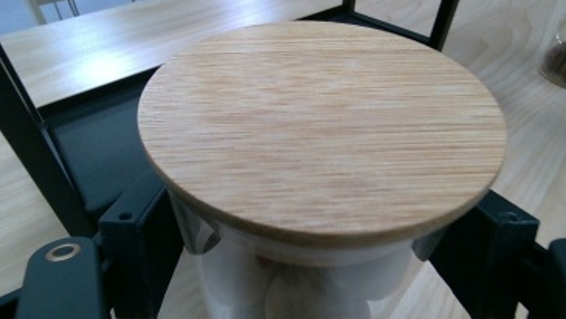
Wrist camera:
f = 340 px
Which is further off, the surface at (50, 48) or the surface at (369, 5)?

surface at (369, 5)

distance camera the surface at (368, 216)
In millimetres, please.

40

For the surface at (478, 30) and the surface at (293, 89), whose distance to the camera is larger?

surface at (478, 30)

Along the viewing direction, how far away is the surface at (134, 93)? In millimetres, please.

203

Tell me the distance between the surface at (50, 48) and the surface at (369, 5). In millimetres, please.

296

